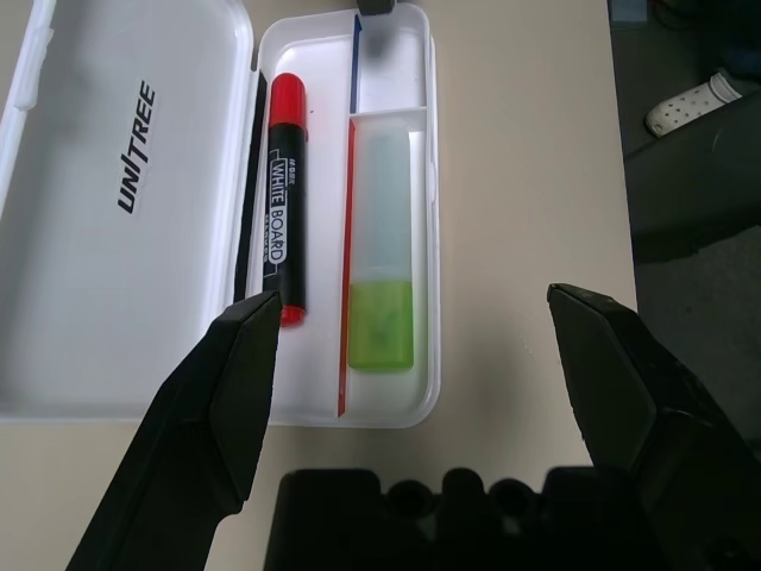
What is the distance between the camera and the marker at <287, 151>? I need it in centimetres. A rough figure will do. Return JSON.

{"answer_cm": 21}

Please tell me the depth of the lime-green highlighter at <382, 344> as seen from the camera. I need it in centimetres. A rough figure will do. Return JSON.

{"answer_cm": 18}

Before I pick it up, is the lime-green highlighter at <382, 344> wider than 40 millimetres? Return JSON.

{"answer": false}

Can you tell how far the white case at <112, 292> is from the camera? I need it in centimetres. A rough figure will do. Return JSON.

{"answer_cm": 16}

